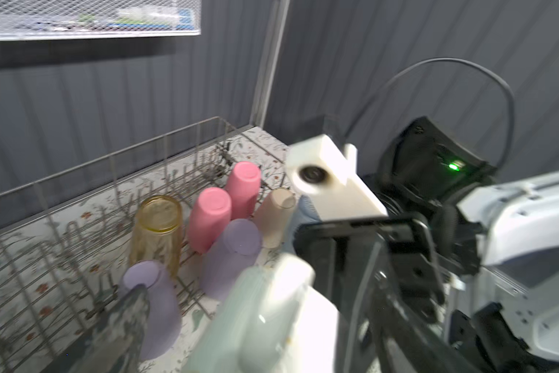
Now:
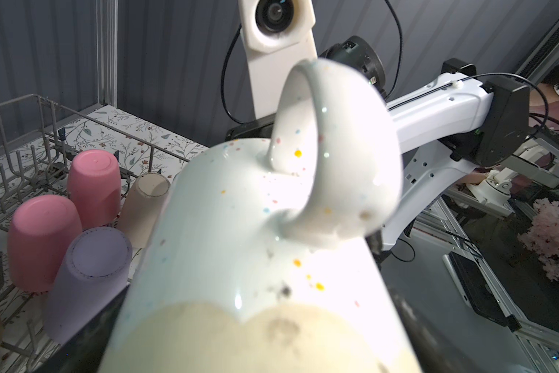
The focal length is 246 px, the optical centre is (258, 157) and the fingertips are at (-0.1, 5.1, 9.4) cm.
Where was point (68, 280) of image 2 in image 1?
[222, 249]
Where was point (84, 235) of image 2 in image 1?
[235, 222]
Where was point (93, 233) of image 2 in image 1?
[240, 222]
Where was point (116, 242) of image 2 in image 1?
[253, 234]
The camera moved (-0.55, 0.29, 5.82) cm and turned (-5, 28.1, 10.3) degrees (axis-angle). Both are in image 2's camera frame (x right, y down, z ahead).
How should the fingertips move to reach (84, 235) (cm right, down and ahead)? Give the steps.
In image 1: (235, 222)
Lens distortion: small
Corrected for the turn = (235, 222) rotated by (5, -28.1, -10.3) degrees = (112, 224)
Parallax in x = 112 - 84 = 28 px
Pixels from centre = 112 - 258 = -146 px
Depth = (focal length * move right - pixels from centre * move ahead) / parallax = (246 * (-0.55) - (-146) * 5.82) / 28 = (-135.3 - (-849.72)) / 28 = 714.42 / 28 = 25.5 cm
Right of the camera ≈ -18.1 cm
Down from the camera ≈ 7.6 cm
Offset = (right, down, depth) - fingertips = (-18.1, 7.6, 25.5) - (-0.1, 5.1, 9.4) = (-18.0, 2.5, 16.1) cm
Would closing now pinch that exact spot? no
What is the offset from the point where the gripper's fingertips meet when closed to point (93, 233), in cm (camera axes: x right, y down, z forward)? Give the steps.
In image 1: (240, 222)
Lens distortion: small
Corrected for the turn = (240, 222) rotated by (5, -28.1, -10.3) degrees = (118, 222)
Parallax in x = 118 - 93 = 25 px
Pixels from centre = 118 - 258 = -140 px
Depth = (focal length * move right - pixels from centre * move ahead) / parallax = (246 * (-0.55) - (-140) * 5.82) / 25 = (-135.3 - (-814.8)) / 25 = 679.5 / 25 = 27.2 cm
Right of the camera ≈ -18.3 cm
Down from the camera ≈ 7.9 cm
Offset = (right, down, depth) - fingertips = (-18.3, 7.9, 27.2) - (-0.1, 5.1, 9.4) = (-18.2, 2.8, 17.8) cm
Would closing now pinch that exact spot? no
